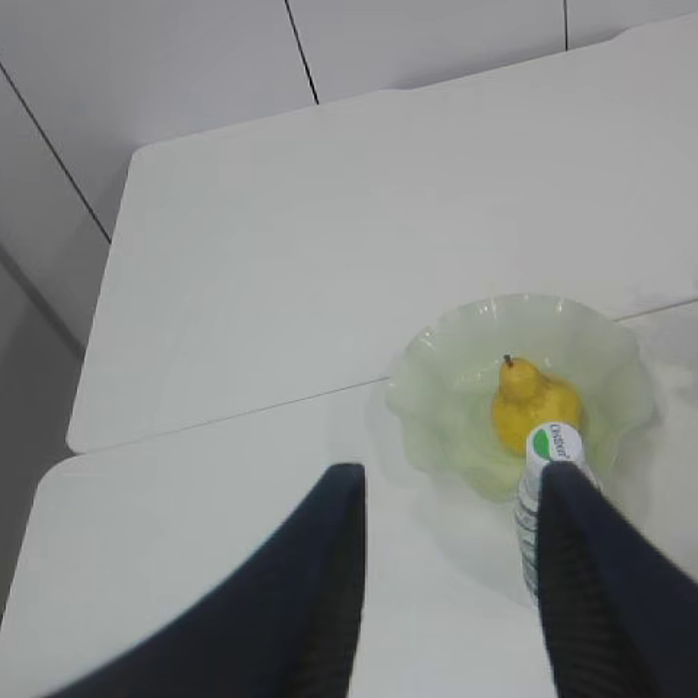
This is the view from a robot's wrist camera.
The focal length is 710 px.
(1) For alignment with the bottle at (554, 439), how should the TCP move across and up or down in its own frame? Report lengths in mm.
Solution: Move the gripper 61 mm to the right and 128 mm down.
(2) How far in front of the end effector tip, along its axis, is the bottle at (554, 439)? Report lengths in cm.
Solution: About 24 cm along the axis.
